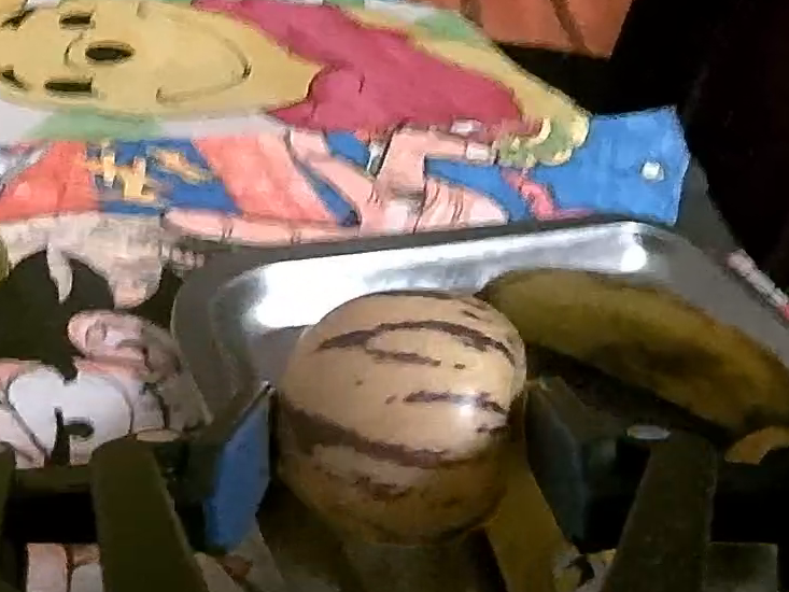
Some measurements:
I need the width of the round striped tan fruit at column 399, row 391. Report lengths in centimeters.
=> Approximately 4.4 centimeters
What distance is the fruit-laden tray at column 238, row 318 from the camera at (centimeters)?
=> Approximately 21.7 centimeters
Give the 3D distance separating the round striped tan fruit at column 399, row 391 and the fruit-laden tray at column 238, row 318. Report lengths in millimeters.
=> Approximately 94 millimeters
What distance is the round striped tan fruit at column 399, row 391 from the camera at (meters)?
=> Approximately 0.135 meters
